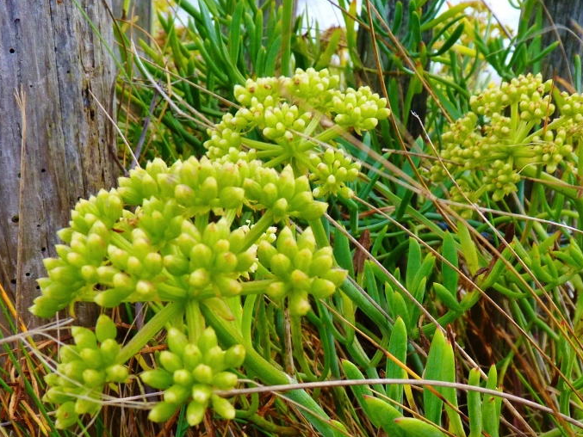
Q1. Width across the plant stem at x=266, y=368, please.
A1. 0.005 metres

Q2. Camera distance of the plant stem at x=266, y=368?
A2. 0.265 metres

